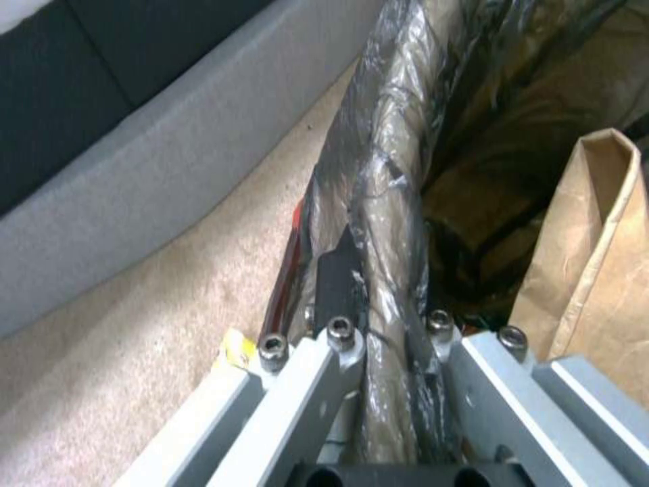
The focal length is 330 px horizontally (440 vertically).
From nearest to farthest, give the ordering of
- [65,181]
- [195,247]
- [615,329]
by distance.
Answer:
[615,329]
[65,181]
[195,247]

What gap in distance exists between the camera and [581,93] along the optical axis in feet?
0.675

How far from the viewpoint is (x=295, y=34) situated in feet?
1.984

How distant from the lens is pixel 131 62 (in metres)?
0.457

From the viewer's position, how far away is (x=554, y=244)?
0.744 ft

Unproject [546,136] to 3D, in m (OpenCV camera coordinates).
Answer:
(0.151, -0.058, 0.225)

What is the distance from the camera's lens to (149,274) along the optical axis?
2.100 ft

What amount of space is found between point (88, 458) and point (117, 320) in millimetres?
175

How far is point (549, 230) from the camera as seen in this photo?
0.753 ft

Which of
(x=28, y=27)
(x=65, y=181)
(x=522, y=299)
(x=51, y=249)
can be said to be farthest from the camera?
(x=51, y=249)

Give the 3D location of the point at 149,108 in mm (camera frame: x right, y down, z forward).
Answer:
(-263, -160, 501)

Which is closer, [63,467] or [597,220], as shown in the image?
[597,220]

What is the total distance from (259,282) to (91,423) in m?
0.314

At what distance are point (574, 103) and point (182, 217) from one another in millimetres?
610

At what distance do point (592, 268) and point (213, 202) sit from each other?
2.005 feet

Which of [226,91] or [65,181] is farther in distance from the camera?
[226,91]

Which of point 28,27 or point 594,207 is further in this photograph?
point 28,27

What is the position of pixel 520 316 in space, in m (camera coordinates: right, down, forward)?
(0.140, 0.035, 0.237)

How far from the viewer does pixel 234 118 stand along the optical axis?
595 mm

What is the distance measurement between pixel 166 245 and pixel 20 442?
32.5 cm

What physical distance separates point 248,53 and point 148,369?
1.399 feet

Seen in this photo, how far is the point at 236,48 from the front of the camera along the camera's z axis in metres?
0.536

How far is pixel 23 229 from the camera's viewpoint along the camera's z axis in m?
0.480
